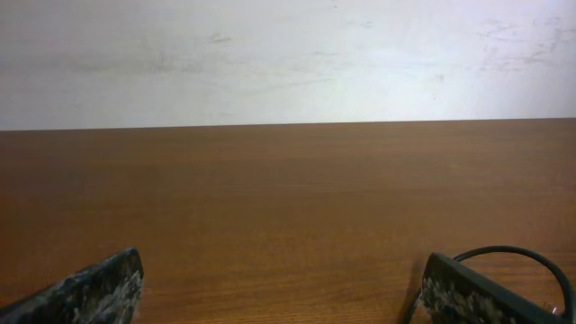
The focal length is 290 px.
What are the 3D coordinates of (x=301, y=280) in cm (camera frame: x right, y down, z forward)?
(1.2, 11.8, 29.2)

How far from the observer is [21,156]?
49.9 centimetres

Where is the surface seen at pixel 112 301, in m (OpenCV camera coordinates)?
(-0.048, 0.037, 0.078)

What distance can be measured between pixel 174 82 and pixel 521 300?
608 millimetres

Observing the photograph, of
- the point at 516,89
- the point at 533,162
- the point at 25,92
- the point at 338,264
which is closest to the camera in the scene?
the point at 338,264

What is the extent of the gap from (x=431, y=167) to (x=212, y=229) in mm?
363

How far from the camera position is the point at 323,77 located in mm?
596

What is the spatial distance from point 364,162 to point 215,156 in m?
0.256

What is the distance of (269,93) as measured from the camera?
60.2 cm

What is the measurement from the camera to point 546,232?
0.357 meters

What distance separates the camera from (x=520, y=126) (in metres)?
0.650

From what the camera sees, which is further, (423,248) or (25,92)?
(25,92)

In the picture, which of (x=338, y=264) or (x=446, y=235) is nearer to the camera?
(x=338, y=264)

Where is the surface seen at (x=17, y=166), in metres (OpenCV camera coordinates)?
(-0.441, 0.006, 0.470)

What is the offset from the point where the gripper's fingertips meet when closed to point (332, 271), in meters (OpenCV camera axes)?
(0.046, 0.079, 0.208)

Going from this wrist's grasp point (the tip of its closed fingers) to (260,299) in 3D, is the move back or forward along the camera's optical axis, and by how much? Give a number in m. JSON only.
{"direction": "forward", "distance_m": 0.179}

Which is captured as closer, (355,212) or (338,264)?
(338,264)

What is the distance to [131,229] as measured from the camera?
13.79 inches

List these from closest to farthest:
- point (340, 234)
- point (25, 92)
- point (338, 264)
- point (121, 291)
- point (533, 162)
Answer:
point (121, 291), point (338, 264), point (340, 234), point (533, 162), point (25, 92)

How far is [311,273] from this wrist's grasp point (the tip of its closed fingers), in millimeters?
221

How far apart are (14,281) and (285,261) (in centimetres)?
26.8

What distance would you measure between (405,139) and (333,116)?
0.157 m

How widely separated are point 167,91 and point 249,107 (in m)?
0.165

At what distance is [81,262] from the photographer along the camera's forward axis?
30.6cm

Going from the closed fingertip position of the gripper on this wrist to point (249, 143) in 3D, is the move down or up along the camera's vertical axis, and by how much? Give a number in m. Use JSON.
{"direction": "up", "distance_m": 0.069}

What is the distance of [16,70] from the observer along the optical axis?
0.536 metres

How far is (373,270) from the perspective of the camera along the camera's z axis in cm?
30.5
